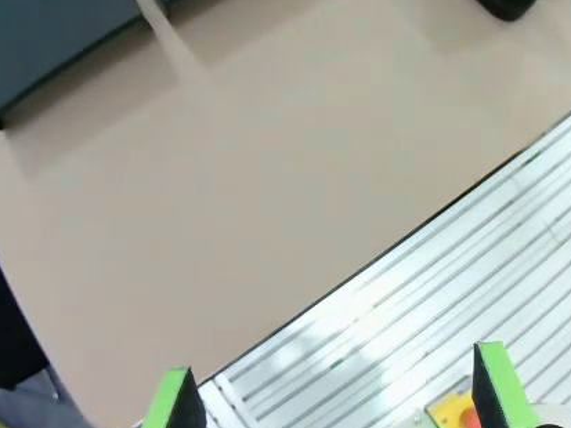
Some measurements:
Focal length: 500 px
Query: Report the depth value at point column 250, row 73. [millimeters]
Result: 544 mm
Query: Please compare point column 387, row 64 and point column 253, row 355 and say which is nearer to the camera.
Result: point column 387, row 64
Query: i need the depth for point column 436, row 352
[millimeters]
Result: 613 mm
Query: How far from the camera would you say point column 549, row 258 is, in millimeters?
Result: 624 mm
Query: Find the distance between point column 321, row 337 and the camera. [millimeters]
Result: 626 mm
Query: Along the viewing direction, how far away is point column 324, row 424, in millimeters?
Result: 605 mm
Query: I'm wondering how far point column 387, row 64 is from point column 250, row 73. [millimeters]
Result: 153 mm
